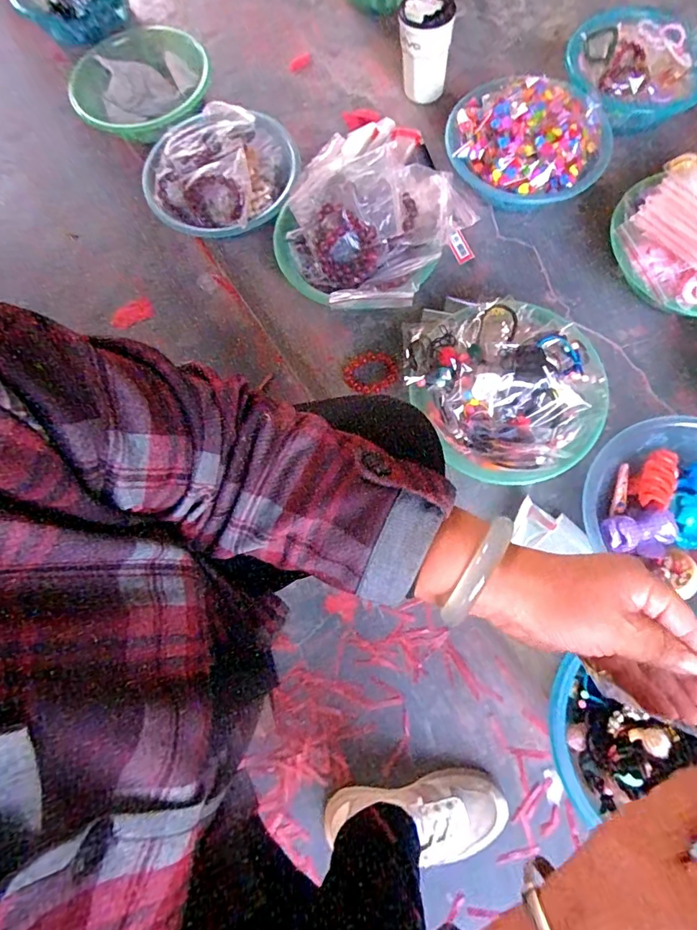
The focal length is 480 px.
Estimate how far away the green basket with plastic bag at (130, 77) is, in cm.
87.5
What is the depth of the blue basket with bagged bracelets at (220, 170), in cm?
75.5
